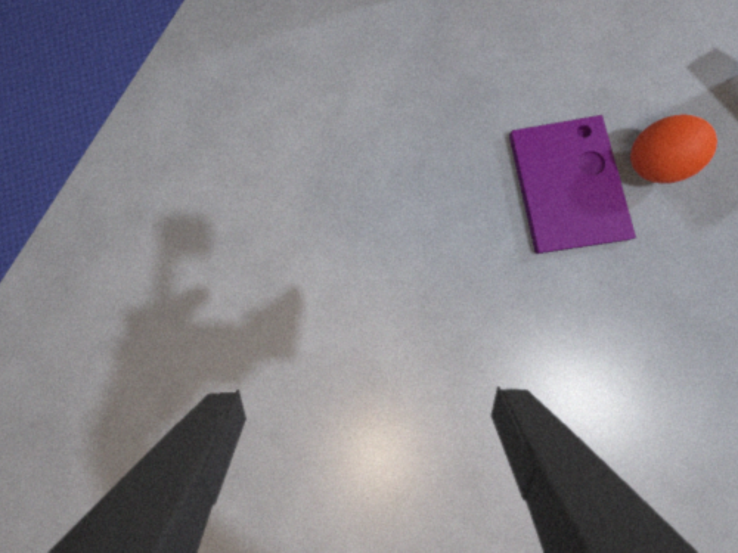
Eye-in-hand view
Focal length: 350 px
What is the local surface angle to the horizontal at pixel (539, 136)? 0 degrees
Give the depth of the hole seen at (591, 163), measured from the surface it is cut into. 0.4 cm
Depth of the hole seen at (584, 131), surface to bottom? 0.8 cm
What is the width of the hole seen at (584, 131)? 1.3 cm
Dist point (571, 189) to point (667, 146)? 7.2 cm
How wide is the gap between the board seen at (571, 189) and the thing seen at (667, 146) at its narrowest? 1.1 cm
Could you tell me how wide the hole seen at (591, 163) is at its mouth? 2.4 cm
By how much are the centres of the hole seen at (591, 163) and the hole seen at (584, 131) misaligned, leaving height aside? 3.3 cm
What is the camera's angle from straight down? 10 degrees
